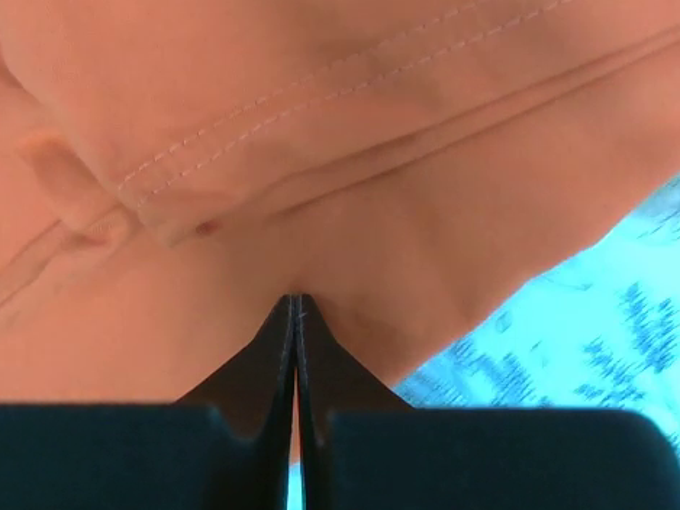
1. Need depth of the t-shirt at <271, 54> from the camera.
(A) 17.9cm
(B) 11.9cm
B
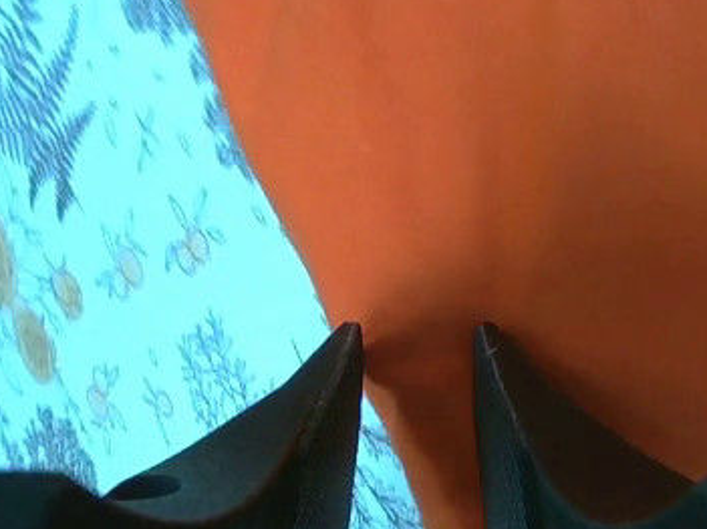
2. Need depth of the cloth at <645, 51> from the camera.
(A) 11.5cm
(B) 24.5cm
A
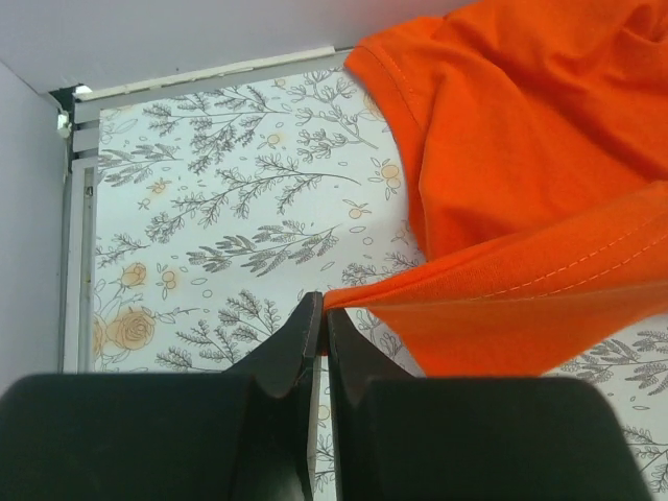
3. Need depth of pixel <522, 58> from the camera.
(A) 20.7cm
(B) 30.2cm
B
